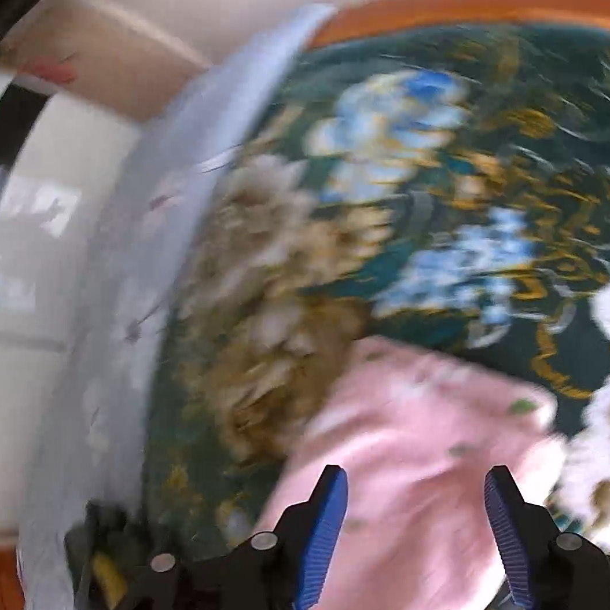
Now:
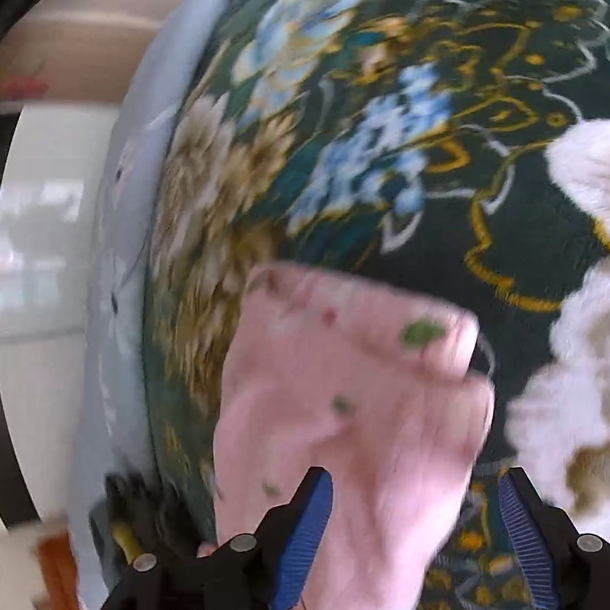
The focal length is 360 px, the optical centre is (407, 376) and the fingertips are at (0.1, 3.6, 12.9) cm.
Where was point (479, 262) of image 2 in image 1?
[545, 364]
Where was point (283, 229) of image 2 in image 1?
[370, 310]
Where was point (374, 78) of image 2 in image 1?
[471, 207]
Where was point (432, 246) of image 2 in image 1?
[511, 349]
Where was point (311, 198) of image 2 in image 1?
[404, 291]
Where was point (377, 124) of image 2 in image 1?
[473, 248]
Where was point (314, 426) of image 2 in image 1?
[422, 469]
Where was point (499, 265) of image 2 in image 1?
[558, 368]
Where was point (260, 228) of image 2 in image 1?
[342, 302]
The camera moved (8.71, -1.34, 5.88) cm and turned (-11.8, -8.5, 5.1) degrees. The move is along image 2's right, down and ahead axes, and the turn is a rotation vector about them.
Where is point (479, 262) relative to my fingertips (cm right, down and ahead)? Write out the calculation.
In image 1: (545, 364)
Lens distortion: small
With the camera's turn undone = (545, 364) rotated by (11.8, 8.5, -5.1) degrees = (611, 268)
Shift in x = 611 - 479 = 132 px
Pixels from centre = 611 - 407 = 204 px
Depth = (focal length * move right - pixels from centre * move ahead) / shift = (360 * 8.71 - 204 * 5.88) / 132 = (3135.6 - 1199.52) / 132 = 1936.08 / 132 = 14.7 cm
Right of the camera: about 3.1 cm
Down from the camera: about -4.9 cm
From the fingertips = (right, down, depth) - fingertips = (3.1, -4.9, 14.7) - (0.1, 3.6, 12.9) = (3.0, -8.5, 1.8) cm
Between the fingers? no
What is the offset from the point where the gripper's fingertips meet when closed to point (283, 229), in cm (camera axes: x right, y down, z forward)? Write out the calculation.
In image 1: (370, 310)
Lens distortion: too large to triangulate
Depth by eye: about 21.1 cm
Right of the camera: about -8.1 cm
Down from the camera: about -9.6 cm
From the fingertips = (right, down, depth) - fingertips = (-8.1, -9.6, 21.1) - (0.1, 3.6, 12.9) = (-8.2, -13.2, 8.2) cm
Between the fingers? no
